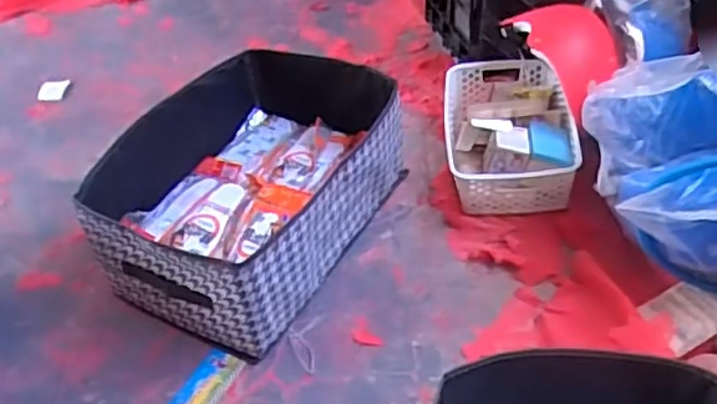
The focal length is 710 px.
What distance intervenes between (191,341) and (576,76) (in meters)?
0.70

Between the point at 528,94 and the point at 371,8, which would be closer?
the point at 528,94

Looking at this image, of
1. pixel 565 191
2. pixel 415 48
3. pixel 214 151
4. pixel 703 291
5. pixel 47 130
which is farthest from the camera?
pixel 415 48

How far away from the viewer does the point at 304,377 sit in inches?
36.56

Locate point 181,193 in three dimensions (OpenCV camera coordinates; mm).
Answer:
(-279, -13, 1116)

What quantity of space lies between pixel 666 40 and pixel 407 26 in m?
0.58

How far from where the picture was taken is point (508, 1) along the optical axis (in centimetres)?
127.8

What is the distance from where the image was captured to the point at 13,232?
1182 millimetres

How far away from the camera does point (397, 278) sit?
3.389 ft

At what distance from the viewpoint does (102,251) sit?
966mm

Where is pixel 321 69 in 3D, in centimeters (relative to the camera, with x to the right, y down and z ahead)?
(-6.0, -21.5, 115.5)

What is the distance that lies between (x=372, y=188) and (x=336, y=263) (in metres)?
0.12

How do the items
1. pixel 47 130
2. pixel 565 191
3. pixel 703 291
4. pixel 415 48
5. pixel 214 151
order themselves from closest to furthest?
pixel 703 291 → pixel 565 191 → pixel 214 151 → pixel 47 130 → pixel 415 48

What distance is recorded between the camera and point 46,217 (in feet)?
3.92

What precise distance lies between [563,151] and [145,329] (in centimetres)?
67.0

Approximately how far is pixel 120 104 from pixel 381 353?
769mm

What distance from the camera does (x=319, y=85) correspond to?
118.1 centimetres

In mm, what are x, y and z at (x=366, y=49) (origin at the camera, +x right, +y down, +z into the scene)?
(17, -321, 1494)

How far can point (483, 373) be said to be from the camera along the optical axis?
70.9cm

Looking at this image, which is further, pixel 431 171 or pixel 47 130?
pixel 47 130

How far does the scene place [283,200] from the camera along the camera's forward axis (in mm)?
1039

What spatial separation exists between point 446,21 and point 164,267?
761 millimetres
